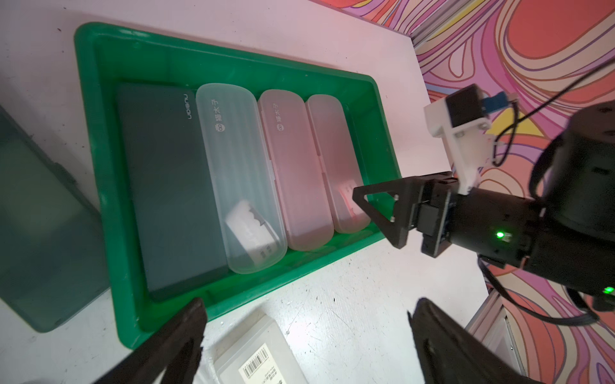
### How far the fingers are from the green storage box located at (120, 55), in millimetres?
253mm

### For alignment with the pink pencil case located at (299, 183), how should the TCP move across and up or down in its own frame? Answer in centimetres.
1.1cm left and 4.1cm down

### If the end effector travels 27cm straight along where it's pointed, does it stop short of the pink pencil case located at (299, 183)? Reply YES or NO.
NO

